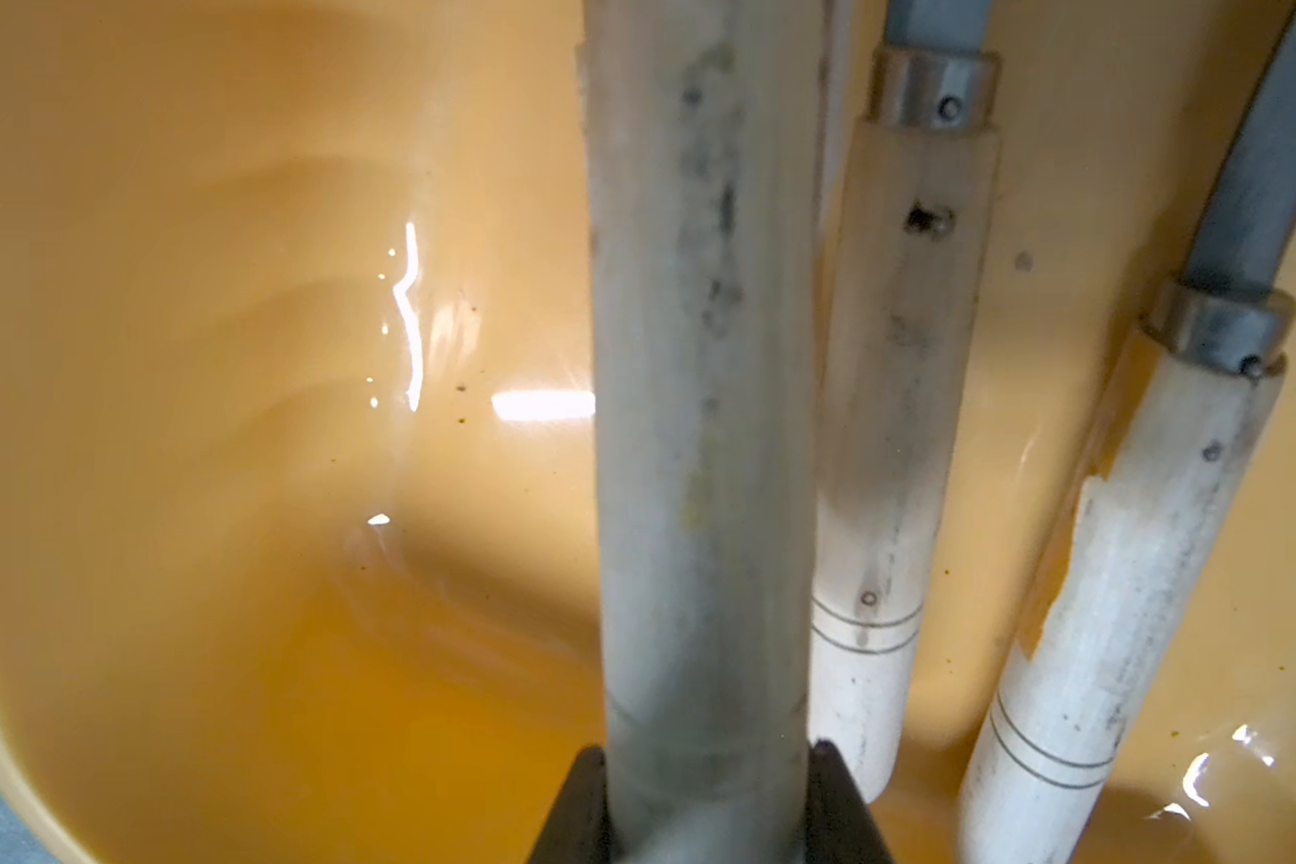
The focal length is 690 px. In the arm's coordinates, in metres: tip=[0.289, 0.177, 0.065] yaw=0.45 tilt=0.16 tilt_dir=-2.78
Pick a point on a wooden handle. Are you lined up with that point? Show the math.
Wooden handle: pixel (1179, 419)
Going straight down, the gripper lands at: (702, 780)
Error right in the image ≈ 0.067 m
Error up in the image ≈ 0.038 m
Image right, in the arm's axes = (cos(yaw), sin(yaw)) = (cos(0.45), sin(0.45)) = (0.900, 0.435)
Image up, in the arm's axes = (-sin(yaw), cos(yaw)) = (-0.435, 0.900)
Move = error right × image right + error up × image up = 0.067 × (0.900, 0.435) + 0.038 × (-0.435, 0.900) = (0.044, 0.063) m
Target = tip + move = (0.289, 0.177) + (0.044, 0.063) = (0.333, 0.240) m
Distance to move = √(0.044² + 0.063²) = 0.077 m
Lined up (within 0.02 m)? 0.077 ≥ 0.02, so no
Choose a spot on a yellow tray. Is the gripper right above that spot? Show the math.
Yellow tray: pixel (162, 43)
Going straight down, the gripper lands at: (702, 780)
Error right in the image ≈ -0.065 m
Error up in the image ≈ 0.086 m
Image right, in the arm's axes = (cos(yaw), sin(yaw)) = (cos(0.45), sin(0.45)) = (0.900, 0.435)
Image up, in the arm's axes = (-sin(yaw), cos(yaw)) = (-0.435, 0.900)
Move = error right × image right + error up × image up = -0.065 × (0.900, 0.435) + 0.086 × (-0.435, 0.900) = (-0.096, 0.049) m
Target = tip + move = (0.289, 0.177) + (-0.096, 0.049) = (0.193, 0.226) m
Distance to move = √((-0.096)² + 0.049²) = 0.108 m
Lined up (within 0.02 m)? 0.108 ≥ 0.02, so no
